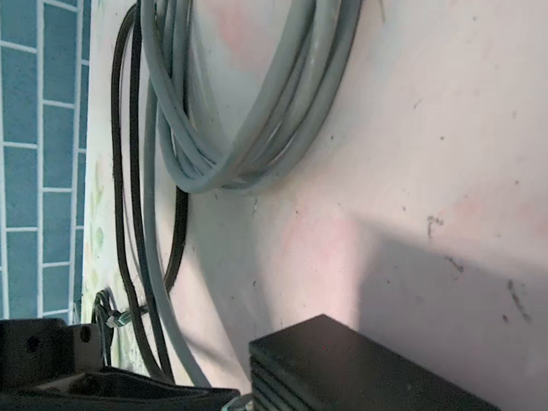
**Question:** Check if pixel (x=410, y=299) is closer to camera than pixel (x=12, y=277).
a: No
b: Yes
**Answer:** b: Yes

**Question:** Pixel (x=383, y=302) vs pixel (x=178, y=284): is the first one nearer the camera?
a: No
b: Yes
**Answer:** b: Yes

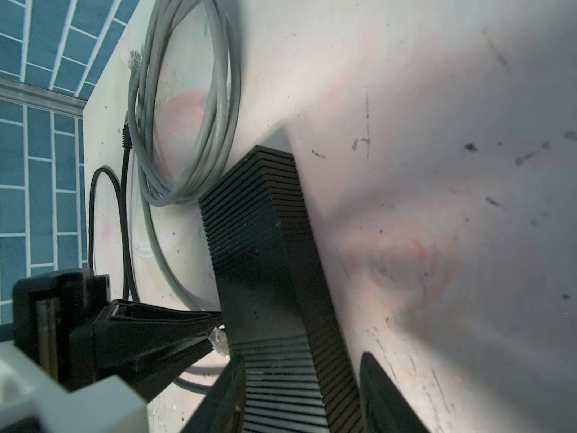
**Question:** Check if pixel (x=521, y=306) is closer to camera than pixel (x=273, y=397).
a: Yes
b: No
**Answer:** a: Yes

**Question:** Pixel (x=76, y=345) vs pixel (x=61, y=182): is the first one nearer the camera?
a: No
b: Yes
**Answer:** b: Yes

